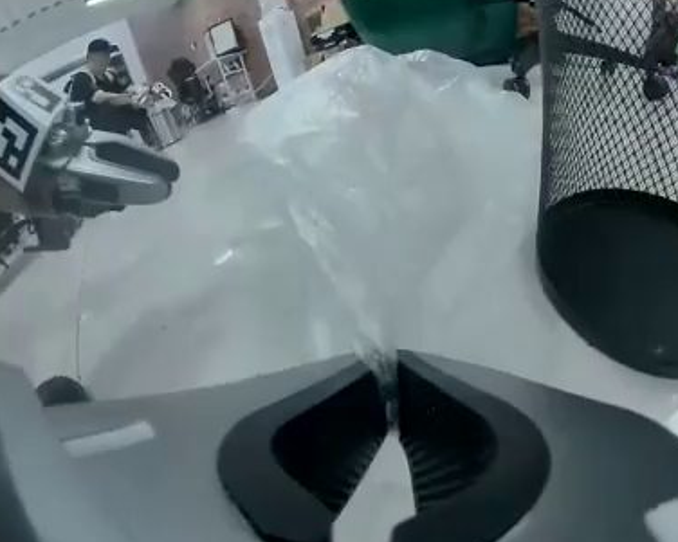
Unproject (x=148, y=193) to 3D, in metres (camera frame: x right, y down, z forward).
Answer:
(-0.198, -0.071, 0.254)

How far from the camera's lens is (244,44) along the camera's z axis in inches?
120.86

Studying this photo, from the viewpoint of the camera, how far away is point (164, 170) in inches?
10.31

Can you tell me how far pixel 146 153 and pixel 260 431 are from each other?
1.076 feet

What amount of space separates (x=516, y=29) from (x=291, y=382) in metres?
1.894

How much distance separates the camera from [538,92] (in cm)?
51.3

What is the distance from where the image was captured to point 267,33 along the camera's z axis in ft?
7.214

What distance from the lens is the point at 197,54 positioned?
397.3 centimetres

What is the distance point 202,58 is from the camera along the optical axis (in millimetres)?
3870

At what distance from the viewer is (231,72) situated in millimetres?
3335

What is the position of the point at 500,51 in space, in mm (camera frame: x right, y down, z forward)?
(858, -1219, 1032)

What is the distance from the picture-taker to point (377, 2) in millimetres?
1145

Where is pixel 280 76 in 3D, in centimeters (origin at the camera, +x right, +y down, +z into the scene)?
(-71.8, -204.5, 250.8)

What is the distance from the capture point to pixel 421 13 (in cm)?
106.4

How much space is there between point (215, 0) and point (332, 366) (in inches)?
205.66
